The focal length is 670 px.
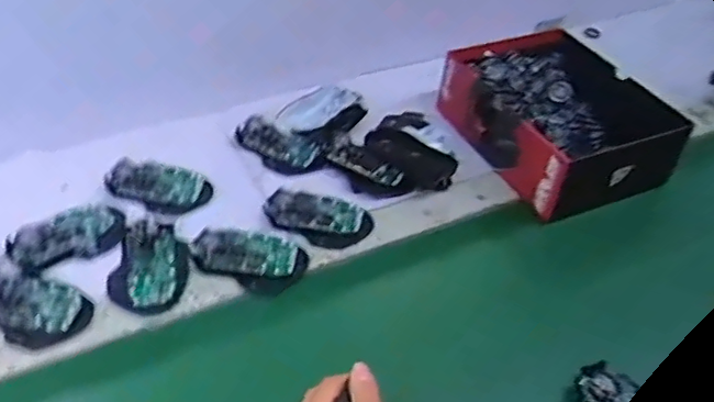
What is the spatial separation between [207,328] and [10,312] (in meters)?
0.180

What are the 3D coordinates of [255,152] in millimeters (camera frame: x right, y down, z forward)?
(-120, -58, 784)

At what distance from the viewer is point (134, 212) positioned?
0.691 metres

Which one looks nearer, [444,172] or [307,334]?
[307,334]

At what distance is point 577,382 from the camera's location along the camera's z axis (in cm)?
59.7

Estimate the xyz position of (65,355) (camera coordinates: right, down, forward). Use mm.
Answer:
(-249, 132, 560)

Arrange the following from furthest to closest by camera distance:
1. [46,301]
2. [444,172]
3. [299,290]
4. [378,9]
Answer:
[378,9] → [444,172] → [299,290] → [46,301]

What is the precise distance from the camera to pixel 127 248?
668 millimetres

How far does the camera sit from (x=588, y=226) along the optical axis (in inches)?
29.12

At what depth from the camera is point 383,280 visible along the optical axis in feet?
2.290

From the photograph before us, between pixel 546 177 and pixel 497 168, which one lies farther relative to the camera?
pixel 497 168

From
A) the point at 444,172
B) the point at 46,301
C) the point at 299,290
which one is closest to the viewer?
the point at 46,301

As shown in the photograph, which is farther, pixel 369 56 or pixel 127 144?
pixel 369 56

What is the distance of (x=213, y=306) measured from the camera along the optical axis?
606 mm

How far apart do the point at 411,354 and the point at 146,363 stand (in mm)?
291

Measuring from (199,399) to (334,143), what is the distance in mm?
331

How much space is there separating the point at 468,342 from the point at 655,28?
0.655 metres

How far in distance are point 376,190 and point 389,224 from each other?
1.94 inches

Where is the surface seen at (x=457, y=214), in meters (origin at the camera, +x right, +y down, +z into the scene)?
(0.111, 0.015, 0.746)

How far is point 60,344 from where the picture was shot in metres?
0.576

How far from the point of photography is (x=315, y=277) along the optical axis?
2.205ft

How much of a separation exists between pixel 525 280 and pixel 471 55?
299 mm

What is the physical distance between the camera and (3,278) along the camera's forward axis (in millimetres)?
612
